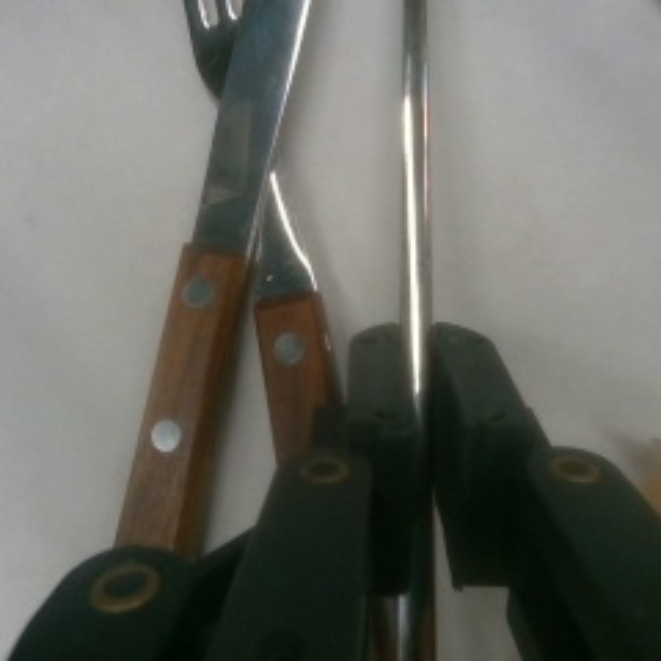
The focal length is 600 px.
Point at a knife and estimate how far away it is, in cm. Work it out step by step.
Position in the image: (166, 497)
Edge pixels: (181, 266), (246, 279)
Apparent size = √((246 - 181)² + (279 - 266)²) = 66 px
Actual size ≈ 1.3 cm
Distance = focal length × actual size / apparent size = 600 × 1.3 / 66 = 11.8 cm
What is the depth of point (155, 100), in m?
0.134
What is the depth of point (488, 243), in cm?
11.9
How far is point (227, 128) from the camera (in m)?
0.122
